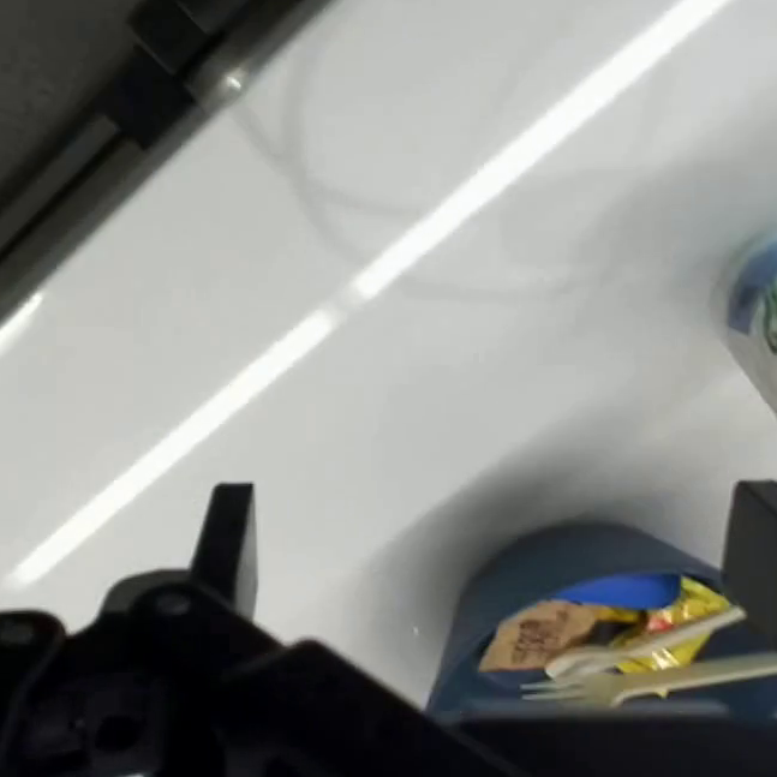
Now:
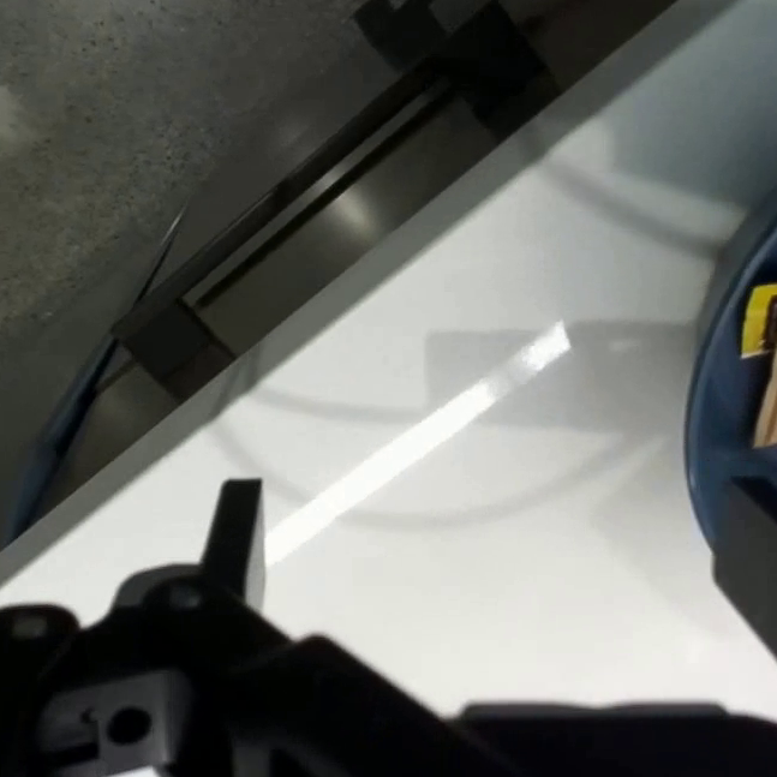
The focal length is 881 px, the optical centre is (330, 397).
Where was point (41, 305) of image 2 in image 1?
out of view
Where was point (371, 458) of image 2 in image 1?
[37, 448]
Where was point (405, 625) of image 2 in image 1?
[102, 573]
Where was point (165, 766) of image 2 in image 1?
on the gripper
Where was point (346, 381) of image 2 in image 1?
[0, 391]
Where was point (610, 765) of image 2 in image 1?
on the gripper
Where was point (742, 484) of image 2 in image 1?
on the gripper
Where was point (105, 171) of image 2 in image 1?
out of view
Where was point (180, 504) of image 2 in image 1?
out of view
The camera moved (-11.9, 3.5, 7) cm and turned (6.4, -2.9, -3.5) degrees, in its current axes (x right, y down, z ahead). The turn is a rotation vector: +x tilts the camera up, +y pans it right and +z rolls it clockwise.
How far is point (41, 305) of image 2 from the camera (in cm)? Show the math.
Match in image 1: out of view, so can't triangulate
Depth by eye ≈ 114.0 cm
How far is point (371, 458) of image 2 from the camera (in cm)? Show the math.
Match in image 1: (37, 448)
Lens distortion: small
Corrected for the turn = (37, 448) rotated by (-6.4, 2.9, 3.5) degrees = (77, 529)
Parallax in x = 77 - 371 = -294 px
Pixels from centre = 77 - 330 = -253 px
Depth = (focal length * move right - pixels from centre * move ahead) / parallax = (881 * (-11.9) - (-253) * 7) / (-294) = (-10483.9 - (-1771)) / (-294) = -8712.9 / (-294) = 29.6 cm
